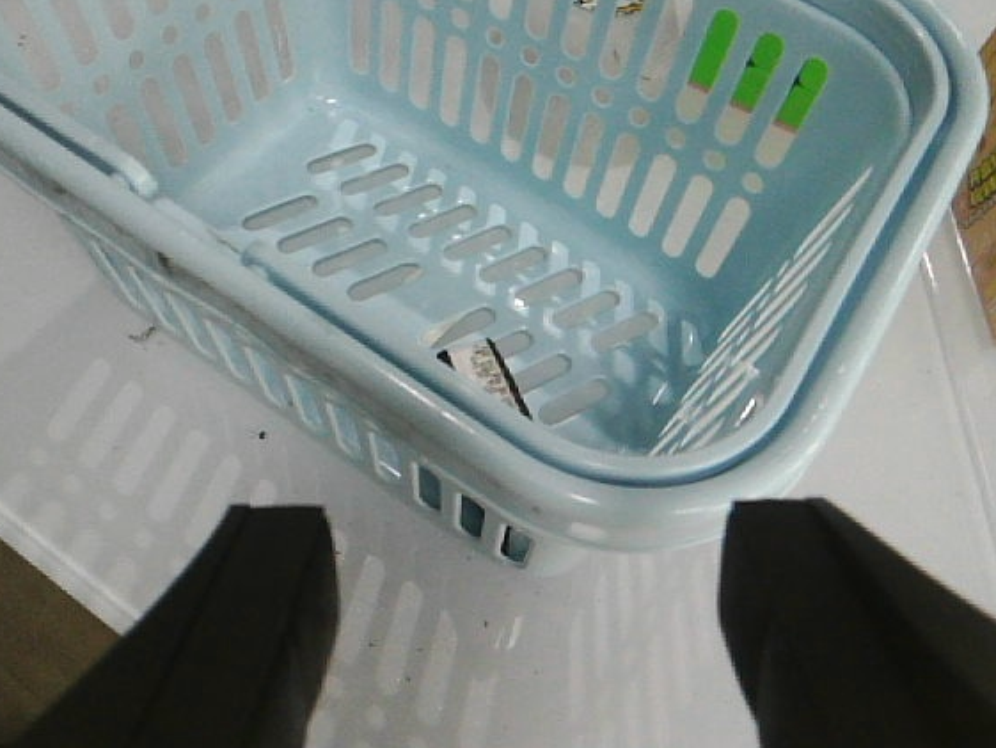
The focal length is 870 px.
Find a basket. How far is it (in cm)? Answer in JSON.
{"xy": [650, 157], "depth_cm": 39.3}
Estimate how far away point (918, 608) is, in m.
0.084
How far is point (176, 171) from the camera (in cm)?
41.7
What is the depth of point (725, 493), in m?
0.196
